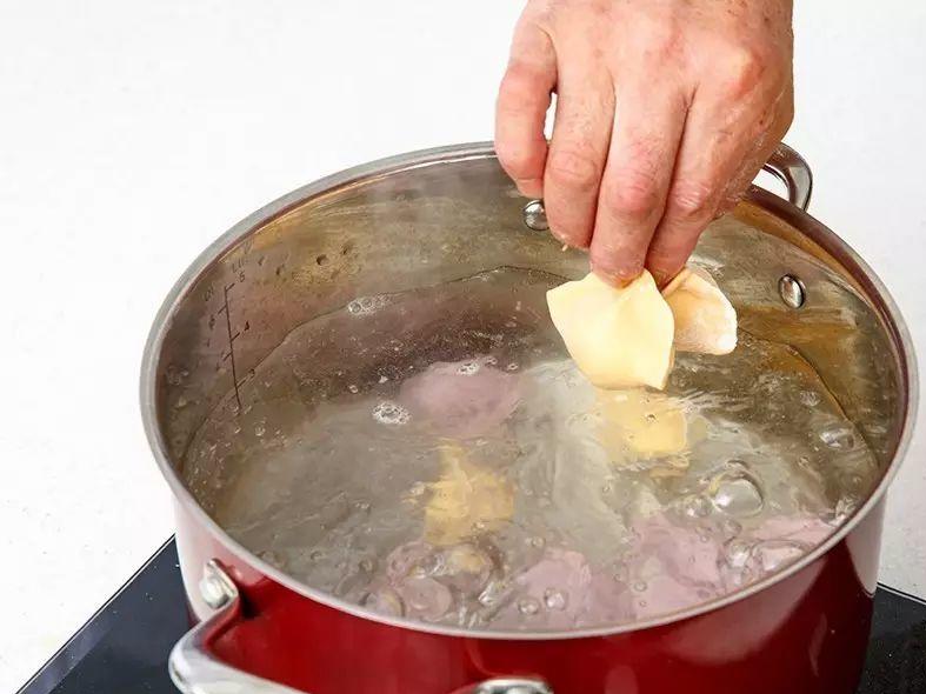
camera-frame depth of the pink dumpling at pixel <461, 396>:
75.9 centimetres
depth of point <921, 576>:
77.0 centimetres
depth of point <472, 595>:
65.1 centimetres
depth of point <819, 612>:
58.3 centimetres
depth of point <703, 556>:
66.9 centimetres
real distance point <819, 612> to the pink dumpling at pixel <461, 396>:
21.6 centimetres
